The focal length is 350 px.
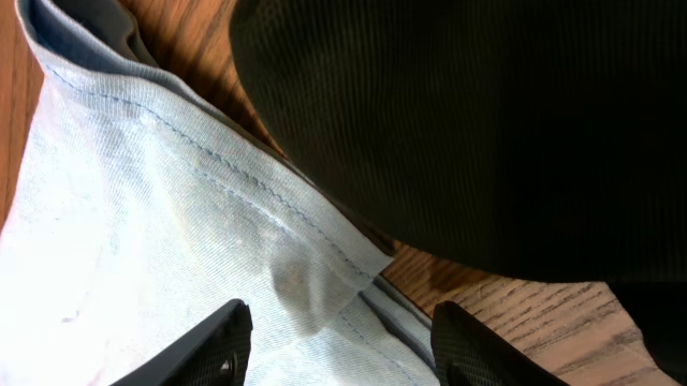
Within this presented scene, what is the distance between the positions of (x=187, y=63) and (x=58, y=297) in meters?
0.171

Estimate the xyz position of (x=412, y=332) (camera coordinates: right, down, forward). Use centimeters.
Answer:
(2.3, 4.6, 11.2)

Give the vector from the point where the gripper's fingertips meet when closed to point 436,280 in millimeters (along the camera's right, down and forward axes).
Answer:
(29, -8, 10)

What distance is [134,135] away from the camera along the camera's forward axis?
110 mm

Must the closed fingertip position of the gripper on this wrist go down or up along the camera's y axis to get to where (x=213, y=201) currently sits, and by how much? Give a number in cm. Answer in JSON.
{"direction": "up", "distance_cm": 3.2}

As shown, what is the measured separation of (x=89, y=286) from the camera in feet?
0.575

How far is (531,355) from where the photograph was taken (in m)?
0.102

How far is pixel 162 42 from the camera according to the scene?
0.108m

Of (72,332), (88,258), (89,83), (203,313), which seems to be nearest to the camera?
(89,83)

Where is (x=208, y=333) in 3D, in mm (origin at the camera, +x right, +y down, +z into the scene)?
(-27, 29, 71)

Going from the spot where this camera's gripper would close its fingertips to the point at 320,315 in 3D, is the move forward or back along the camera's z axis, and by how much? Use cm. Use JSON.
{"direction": "forward", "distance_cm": 2.3}

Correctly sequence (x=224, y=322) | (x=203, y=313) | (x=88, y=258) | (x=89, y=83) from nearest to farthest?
(x=224, y=322) → (x=89, y=83) → (x=203, y=313) → (x=88, y=258)

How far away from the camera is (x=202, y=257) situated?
0.418 feet

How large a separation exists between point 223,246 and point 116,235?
6.3cm

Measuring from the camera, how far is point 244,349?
0.092 m

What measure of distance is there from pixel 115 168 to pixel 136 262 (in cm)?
4.8

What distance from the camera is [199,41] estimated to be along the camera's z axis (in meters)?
0.103

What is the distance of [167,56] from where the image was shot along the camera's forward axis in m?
0.109

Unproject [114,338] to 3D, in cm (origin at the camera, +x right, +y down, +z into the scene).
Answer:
(-12.2, 8.0, 18.7)

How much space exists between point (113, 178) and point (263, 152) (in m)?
0.064

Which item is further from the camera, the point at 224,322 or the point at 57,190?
the point at 57,190

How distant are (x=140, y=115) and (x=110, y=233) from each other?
0.071 m

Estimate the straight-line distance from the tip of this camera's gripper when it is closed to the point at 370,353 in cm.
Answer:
3.6

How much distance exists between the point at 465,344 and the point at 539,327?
0.041m

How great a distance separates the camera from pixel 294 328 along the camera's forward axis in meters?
0.124

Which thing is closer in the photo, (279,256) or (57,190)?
(279,256)

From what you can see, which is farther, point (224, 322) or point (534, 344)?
point (534, 344)
